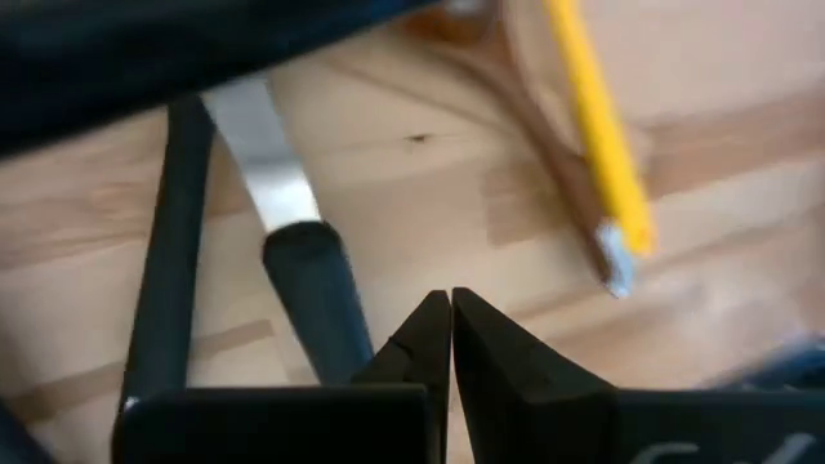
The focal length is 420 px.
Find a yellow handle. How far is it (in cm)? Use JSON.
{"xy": [600, 142], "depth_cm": 17.0}
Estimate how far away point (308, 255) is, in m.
0.146
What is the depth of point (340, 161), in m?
0.157
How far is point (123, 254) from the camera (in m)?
0.143
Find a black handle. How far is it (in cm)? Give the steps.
Position in the image: (316, 297)
Edge pixels: (288, 316), (356, 289)
Size in the image = √((356 - 288)² + (316 - 289)²) = 73 px
Physical size ≈ 2.7 cm
Depth = focal length × physical size / size in the image = 420 × 2.7 / 73 = 15.5 cm
